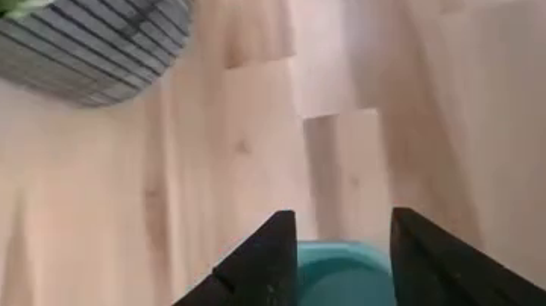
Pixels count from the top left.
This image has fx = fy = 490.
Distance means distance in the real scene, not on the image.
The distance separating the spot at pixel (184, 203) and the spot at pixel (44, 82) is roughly 0.101 metres.
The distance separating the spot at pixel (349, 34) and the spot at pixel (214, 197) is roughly 0.125 metres.
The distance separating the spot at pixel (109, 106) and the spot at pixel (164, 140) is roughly 0.047 metres.
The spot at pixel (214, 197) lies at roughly 0.293 metres from the camera.
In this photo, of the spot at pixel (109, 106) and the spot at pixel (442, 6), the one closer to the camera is the spot at pixel (442, 6).
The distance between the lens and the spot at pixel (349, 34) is 0.288 metres.
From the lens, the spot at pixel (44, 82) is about 0.271 metres away.
